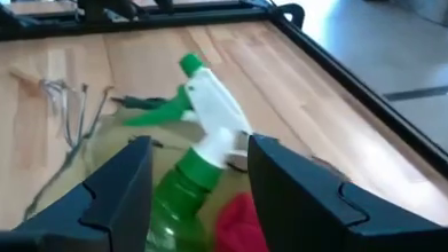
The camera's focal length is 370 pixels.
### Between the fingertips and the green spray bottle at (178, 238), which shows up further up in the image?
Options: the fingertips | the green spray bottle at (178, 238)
the fingertips

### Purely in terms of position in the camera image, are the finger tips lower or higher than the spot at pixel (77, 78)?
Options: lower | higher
lower

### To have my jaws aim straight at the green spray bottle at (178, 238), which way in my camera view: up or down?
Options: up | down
down

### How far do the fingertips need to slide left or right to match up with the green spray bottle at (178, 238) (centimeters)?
0.7 cm to the left

